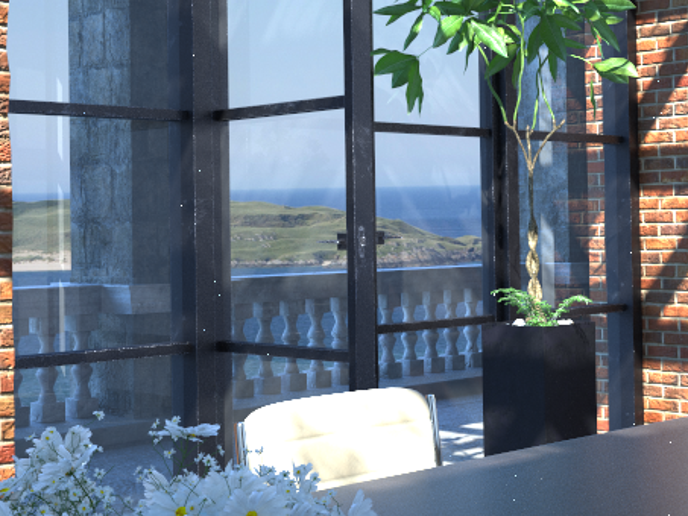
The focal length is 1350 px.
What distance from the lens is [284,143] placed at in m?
4.64

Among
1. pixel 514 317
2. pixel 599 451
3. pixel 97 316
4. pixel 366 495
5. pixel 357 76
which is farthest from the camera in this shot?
pixel 514 317

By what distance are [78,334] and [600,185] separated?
2.94 m

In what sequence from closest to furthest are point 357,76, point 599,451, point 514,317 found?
point 599,451
point 357,76
point 514,317

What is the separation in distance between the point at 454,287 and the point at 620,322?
1205mm

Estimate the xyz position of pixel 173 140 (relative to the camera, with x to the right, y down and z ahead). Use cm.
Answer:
(-61, -42, 487)

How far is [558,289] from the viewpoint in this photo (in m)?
6.32

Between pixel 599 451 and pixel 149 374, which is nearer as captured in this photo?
pixel 599 451

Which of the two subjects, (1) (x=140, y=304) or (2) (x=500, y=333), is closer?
(1) (x=140, y=304)

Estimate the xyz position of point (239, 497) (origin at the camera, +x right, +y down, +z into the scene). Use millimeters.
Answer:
(-82, 188, 1081)

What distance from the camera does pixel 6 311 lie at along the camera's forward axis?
3.93 meters

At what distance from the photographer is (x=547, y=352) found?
517cm

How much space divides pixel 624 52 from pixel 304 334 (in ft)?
9.18

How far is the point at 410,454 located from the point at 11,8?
2290mm

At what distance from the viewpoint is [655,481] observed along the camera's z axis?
242 centimetres

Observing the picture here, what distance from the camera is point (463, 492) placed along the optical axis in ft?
7.81

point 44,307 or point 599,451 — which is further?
point 44,307

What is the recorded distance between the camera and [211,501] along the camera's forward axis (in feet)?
3.45

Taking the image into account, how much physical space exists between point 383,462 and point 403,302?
273 centimetres

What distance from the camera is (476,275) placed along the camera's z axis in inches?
234

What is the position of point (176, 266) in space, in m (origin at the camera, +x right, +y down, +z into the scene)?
(-0.60, 0.03, 4.89)

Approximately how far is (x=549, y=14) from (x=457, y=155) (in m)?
0.77

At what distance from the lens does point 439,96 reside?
5.78 meters
